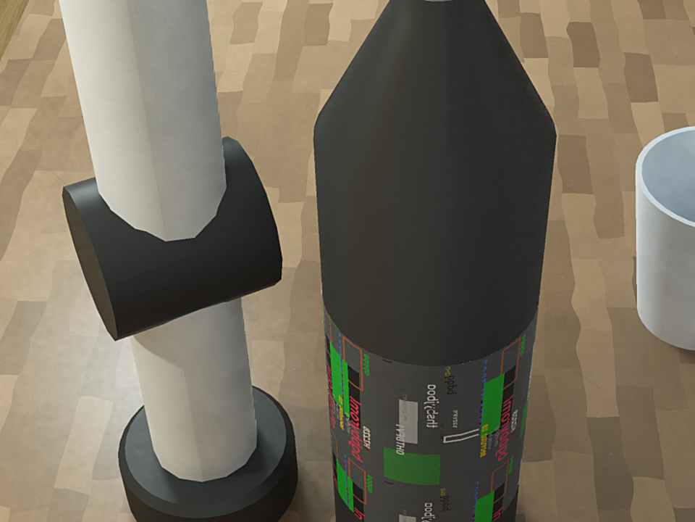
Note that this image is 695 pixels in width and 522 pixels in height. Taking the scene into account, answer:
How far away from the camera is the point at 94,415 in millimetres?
654

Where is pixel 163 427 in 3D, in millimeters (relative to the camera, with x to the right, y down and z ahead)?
(-83, 76, 557)

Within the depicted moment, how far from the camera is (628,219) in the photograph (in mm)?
759

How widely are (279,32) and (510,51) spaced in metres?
0.529

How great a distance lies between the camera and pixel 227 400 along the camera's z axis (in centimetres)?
54.8

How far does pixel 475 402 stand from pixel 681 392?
21.4cm

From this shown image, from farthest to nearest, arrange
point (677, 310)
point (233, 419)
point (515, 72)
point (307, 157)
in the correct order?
1. point (307, 157)
2. point (677, 310)
3. point (233, 419)
4. point (515, 72)

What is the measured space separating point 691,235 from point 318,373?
0.210m

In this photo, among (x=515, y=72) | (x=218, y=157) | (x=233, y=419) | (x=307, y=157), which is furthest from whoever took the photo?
(x=307, y=157)

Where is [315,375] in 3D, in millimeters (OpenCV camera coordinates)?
(-18, 62, 671)

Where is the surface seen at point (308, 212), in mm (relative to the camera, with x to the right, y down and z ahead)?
(-25, -30, 772)

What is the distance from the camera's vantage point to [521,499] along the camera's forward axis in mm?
607

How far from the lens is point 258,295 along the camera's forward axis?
71.8 centimetres

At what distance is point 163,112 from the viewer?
0.433m

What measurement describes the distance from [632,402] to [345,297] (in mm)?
249

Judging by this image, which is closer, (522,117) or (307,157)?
(522,117)

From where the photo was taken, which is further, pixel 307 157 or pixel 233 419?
pixel 307 157

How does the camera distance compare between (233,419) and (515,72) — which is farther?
(233,419)

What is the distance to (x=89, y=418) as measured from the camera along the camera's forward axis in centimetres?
65.3

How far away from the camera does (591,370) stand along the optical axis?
668 mm

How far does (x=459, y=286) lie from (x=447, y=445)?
3.51 inches

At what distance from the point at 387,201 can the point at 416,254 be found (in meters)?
0.024

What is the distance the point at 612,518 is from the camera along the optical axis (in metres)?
0.597
